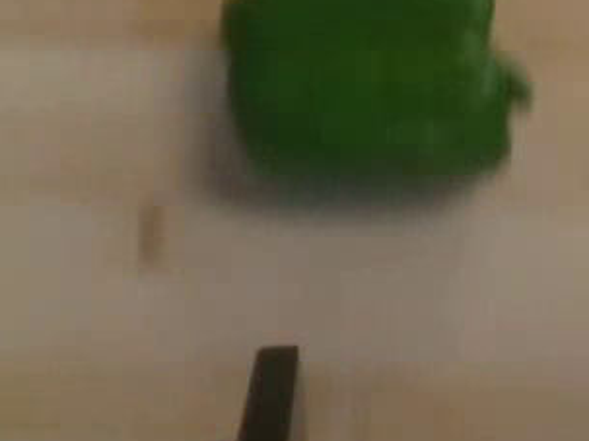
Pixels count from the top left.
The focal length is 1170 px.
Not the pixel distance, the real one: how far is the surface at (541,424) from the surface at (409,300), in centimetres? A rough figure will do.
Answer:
5 cm
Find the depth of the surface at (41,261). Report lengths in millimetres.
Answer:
314 mm
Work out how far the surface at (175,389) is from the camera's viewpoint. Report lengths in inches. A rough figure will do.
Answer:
12 in
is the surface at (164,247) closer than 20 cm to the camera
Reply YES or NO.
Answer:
NO
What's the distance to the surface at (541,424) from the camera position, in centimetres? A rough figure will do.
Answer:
30 cm
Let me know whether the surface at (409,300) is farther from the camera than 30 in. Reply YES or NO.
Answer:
NO
